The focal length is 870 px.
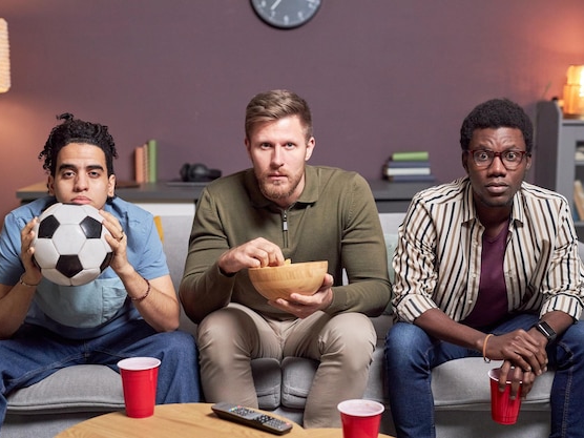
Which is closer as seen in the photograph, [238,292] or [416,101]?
[238,292]

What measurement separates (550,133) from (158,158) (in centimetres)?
203

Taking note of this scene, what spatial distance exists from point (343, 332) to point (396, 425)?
0.29 m

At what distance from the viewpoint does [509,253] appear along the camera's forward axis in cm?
243

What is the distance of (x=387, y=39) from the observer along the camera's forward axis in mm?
4541

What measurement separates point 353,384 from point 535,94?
287cm

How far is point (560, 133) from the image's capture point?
433 cm

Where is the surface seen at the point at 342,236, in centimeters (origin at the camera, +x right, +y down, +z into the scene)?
(15, 5, 250)

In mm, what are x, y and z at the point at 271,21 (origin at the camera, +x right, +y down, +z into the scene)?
(-106, -1019, 4472)

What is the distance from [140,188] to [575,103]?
2.23m

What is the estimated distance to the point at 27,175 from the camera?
4561 millimetres

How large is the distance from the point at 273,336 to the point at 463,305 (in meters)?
0.54

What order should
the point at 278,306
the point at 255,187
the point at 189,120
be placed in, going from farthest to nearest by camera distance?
the point at 189,120 > the point at 255,187 > the point at 278,306

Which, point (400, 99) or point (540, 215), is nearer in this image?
point (540, 215)

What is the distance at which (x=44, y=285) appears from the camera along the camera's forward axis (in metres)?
2.34

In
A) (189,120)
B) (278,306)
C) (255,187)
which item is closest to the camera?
(278,306)

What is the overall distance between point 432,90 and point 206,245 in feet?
8.14

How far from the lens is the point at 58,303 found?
7.66 ft

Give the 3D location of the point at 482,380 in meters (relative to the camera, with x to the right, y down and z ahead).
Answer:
(0.51, 0.43, 2.31)

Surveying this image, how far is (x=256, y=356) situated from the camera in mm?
2400

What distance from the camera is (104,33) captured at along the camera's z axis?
4.47m

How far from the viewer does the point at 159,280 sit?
2.38 meters

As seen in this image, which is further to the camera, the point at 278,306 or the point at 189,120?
the point at 189,120
